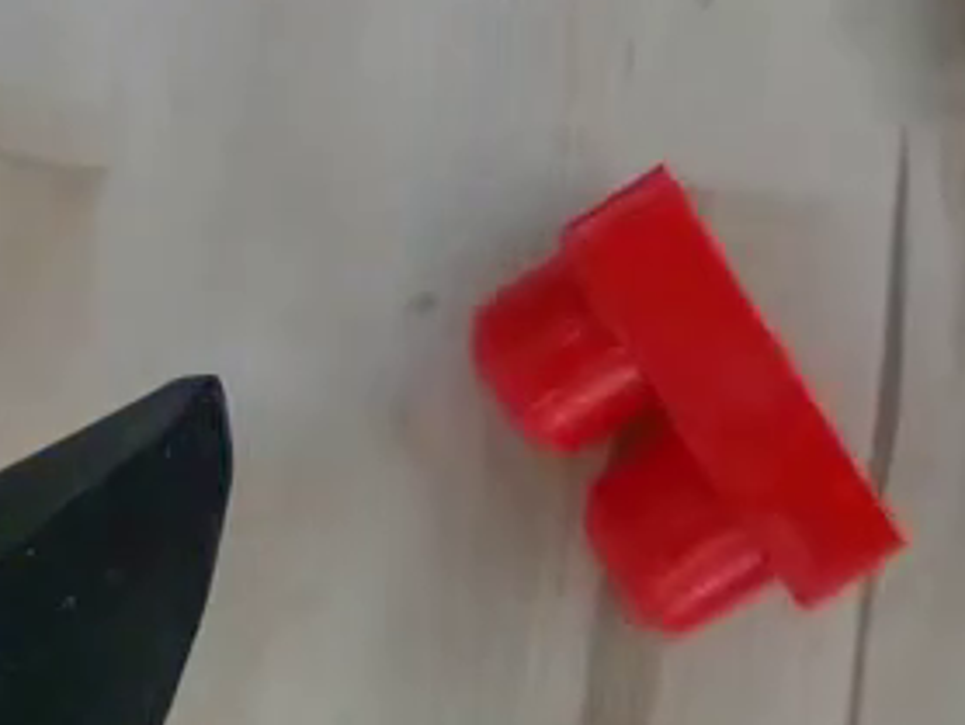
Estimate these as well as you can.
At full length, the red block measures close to 0.055m.
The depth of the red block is 0.156m.
